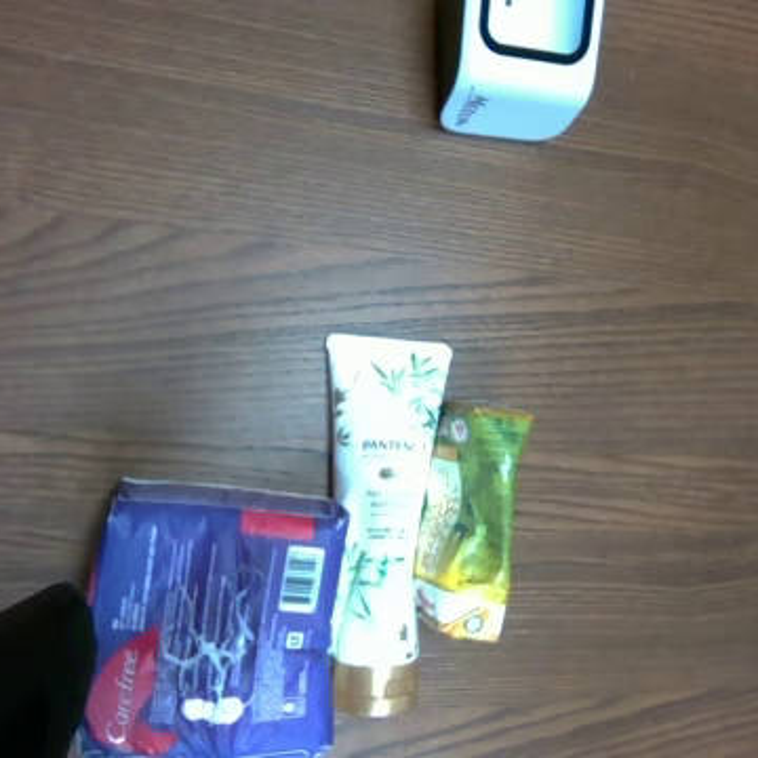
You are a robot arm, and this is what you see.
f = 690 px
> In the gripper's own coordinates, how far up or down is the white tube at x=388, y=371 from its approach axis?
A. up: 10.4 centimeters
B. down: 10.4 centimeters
B
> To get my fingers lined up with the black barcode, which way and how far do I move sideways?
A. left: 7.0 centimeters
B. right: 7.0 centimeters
A
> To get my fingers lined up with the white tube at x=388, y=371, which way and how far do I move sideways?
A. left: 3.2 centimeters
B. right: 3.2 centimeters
A
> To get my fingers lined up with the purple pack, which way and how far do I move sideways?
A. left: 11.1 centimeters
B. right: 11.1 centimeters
A
